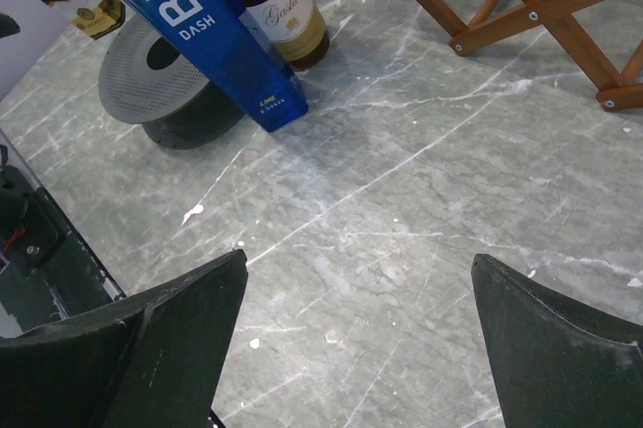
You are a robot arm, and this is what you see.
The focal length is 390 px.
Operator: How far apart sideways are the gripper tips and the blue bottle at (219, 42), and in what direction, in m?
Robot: 0.128 m left
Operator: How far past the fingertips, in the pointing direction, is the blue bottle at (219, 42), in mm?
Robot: 246 mm
